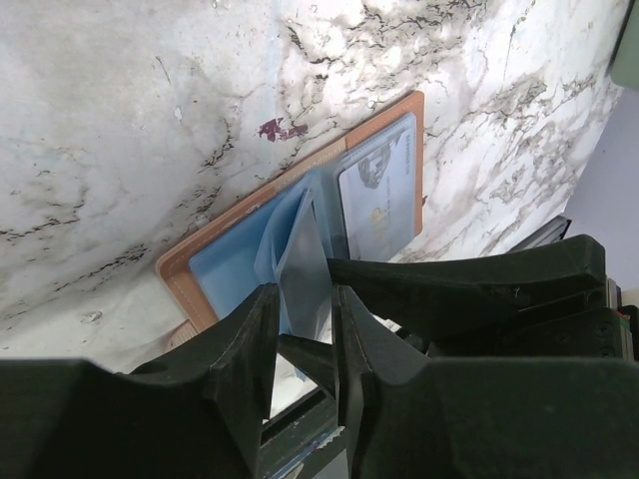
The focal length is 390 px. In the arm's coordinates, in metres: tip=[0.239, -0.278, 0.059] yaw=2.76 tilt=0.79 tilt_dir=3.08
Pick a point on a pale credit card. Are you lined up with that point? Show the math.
Pale credit card: pixel (377, 185)
Where the gripper would land if it went straight down: (272, 269)
Gap right in the picture ~ 0.091 m
Gap up in the picture ~ -0.004 m
Picture right, in the arm's axes = (cos(yaw), sin(yaw)) = (cos(2.76), sin(2.76)) = (-0.928, 0.372)
Picture up, in the arm's axes = (-sin(yaw), cos(yaw)) = (-0.372, -0.928)
Move = gap right * picture right + gap up * picture up = 0.091 * (-0.928, 0.372) + (-0.004) * (-0.372, -0.928) = (-0.083, 0.038) m
New position = tip + move = (0.239, -0.278) + (-0.083, 0.038) = (0.156, -0.240) m
Distance to move = sqrt((-0.083)**2 + 0.038**2) = 0.091 m
Lined up (within 0.02 m)? 0.091 >= 0.02, so no
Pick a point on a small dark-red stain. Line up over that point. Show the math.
Small dark-red stain: pixel (272, 129)
Where the gripper would land if it went straight down: (272, 269)
Gap right in the picture ~ 0.022 m
Gap up in the picture ~ 0.047 m
Picture right, in the arm's axes = (cos(yaw), sin(yaw)) = (cos(2.76), sin(2.76)) = (-0.928, 0.372)
Picture up, in the arm's axes = (-sin(yaw), cos(yaw)) = (-0.372, -0.928)
Move = gap right * picture right + gap up * picture up = 0.022 * (-0.928, 0.372) + 0.047 * (-0.372, -0.928) = (-0.038, -0.035) m
New position = tip + move = (0.239, -0.278) + (-0.038, -0.035) = (0.201, -0.313) m
Distance to move = sqrt((-0.038)**2 + (-0.035)**2) = 0.052 m
Lined up to begin with (within 0.02 m)? 0.052 >= 0.02, so no
